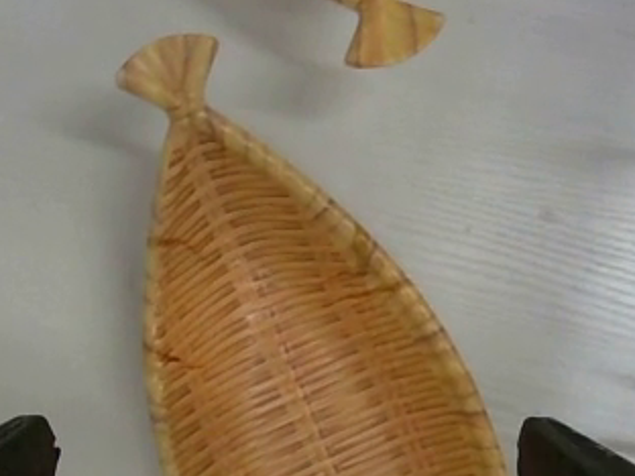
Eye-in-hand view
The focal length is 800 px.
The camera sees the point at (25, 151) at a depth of 290 millimeters.
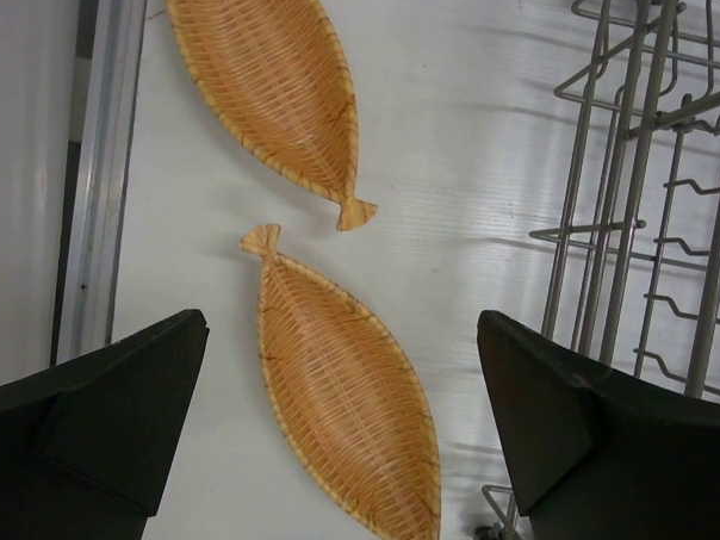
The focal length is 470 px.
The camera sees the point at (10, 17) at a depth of 367 millimeters.
